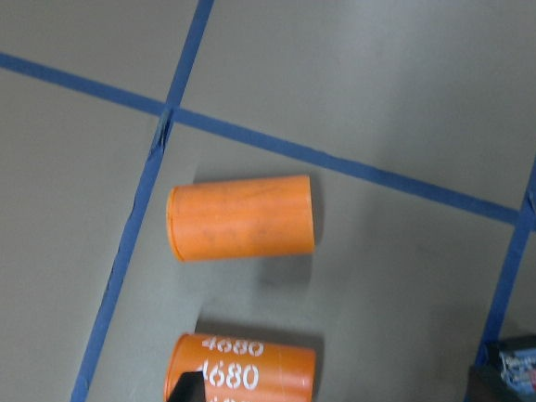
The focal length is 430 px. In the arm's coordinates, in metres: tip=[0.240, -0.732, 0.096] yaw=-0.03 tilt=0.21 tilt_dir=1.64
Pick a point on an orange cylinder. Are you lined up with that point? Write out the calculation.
Orange cylinder: pixel (258, 381)
Going straight down, the gripper lands at: (325, 334)
Offset right in the image ≈ -0.038 m
Offset up in the image ≈ -0.022 m
Image right, in the arm's axes = (cos(yaw), sin(yaw)) = (cos(-0.03), sin(-0.03)) = (1.000, -0.030)
Image up, in the arm's axes = (-sin(yaw), cos(yaw)) = (0.030, 1.000)
Move = offset right * image right + offset up * image up = -0.038 * (1.000, -0.030) + (-0.022) * (0.030, 1.000) = (-0.039, -0.021) m
Target = tip + move = (0.240, -0.732) + (-0.039, -0.021) = (0.201, -0.753) m
Length of the move = sqrt((-0.039)^2 + (-0.021)^2) = 0.044 m
Lined up (within 0.02 m)? 0.044 >= 0.02, so no
